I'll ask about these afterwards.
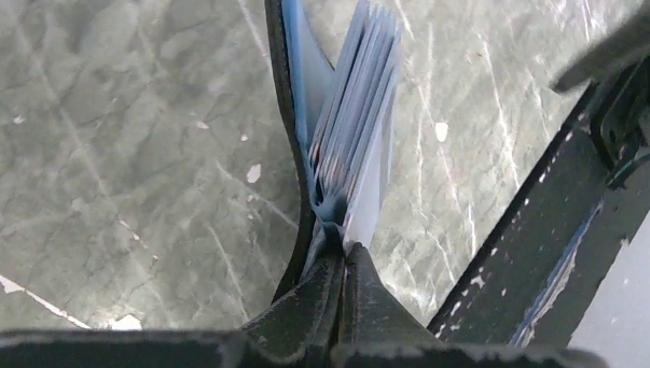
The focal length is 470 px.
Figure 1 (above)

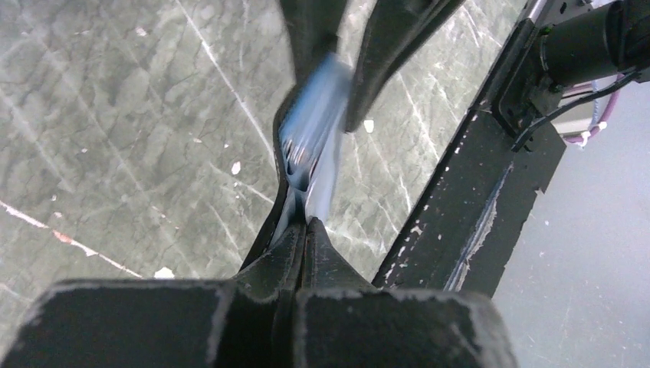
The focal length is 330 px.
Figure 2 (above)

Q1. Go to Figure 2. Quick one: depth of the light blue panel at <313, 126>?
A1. Somewhere near 12.6 cm.

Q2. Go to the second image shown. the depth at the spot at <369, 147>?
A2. 25.6 cm, roughly.

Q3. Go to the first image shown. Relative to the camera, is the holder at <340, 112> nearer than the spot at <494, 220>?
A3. yes

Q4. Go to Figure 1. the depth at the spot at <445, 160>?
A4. Close to 25.1 cm.

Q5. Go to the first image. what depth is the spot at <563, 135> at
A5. It's about 30.3 cm away.

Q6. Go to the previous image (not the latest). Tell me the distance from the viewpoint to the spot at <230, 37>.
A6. It's 19.2 cm away.

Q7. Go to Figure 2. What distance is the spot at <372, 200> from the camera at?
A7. 25.6 cm, roughly.

